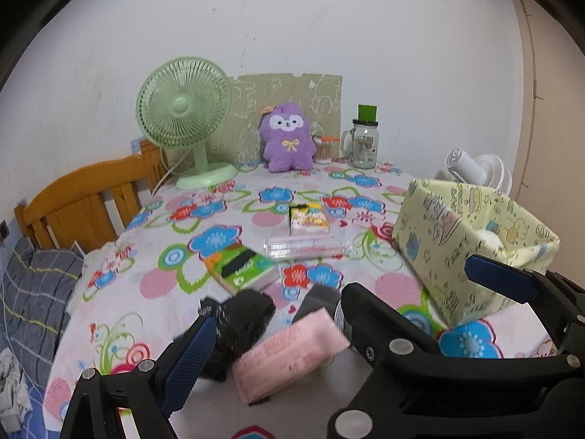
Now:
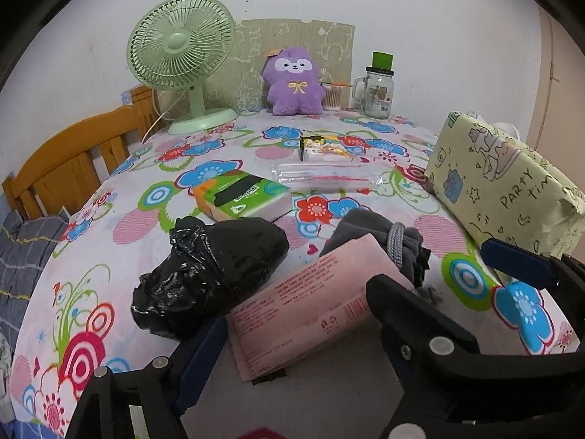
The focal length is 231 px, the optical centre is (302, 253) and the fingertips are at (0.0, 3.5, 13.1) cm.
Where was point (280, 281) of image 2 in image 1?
[266, 341]
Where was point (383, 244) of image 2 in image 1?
[332, 315]
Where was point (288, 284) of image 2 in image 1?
[270, 343]
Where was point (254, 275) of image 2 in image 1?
[251, 336]
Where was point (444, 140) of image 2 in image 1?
[406, 206]
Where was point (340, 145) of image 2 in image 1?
[321, 214]
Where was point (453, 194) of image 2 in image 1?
[412, 253]
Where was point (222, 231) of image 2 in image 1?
[232, 307]
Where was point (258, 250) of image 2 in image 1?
[253, 318]
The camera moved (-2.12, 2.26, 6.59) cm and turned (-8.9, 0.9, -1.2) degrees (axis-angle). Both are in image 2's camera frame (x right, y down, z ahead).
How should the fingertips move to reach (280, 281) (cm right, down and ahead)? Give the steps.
In image 1: (266, 341)
Lens distortion: too large to triangulate
Depth by eye ≈ 11.4 cm
Right of the camera = (x − centre x) × depth ÷ focal length = (280 − 302) × 11.4 ÷ 231 = -1.1 cm
Down from the camera = (y − centre y) × depth ÷ focal length = (281 − 253) × 11.4 ÷ 231 = 1.4 cm
From the fingertips = (right, down, depth) − fingertips = (-1.1, 1.4, 11.4) − (0.0, 3.5, 13.1) = (-1.1, -2.1, -1.7) cm
If I closed now, would that point be between the fingertips? no
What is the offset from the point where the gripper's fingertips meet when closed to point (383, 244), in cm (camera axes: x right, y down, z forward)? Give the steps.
In image 1: (332, 315)
Lens distortion: small
With the camera's turn undone = (332, 315) rotated by (8.9, -0.9, 1.2) degrees = (327, 278)
Shift in x = 327 − 383 = -56 px
Pixels from centre = 327 − 302 = 25 px
Depth = (focal length × move right − pixels from centre × move ahead) ÷ shift = (231 × (-2.12) − 25 × 6.59) ÷ (-56) = (-489.72 − 164.75) ÷ (-56) = -654.47 ÷ (-56) = 11.7 cm
Right of the camera ≈ 4.3 cm
Down from the camera ≈ -0.5 cm
From the fingertips = (right, down, depth) − fingertips = (4.3, -0.5, 11.7) − (0.0, 3.5, 13.1) = (4.3, -4.0, -1.4) cm
If I closed now, would that point be between the fingertips? no
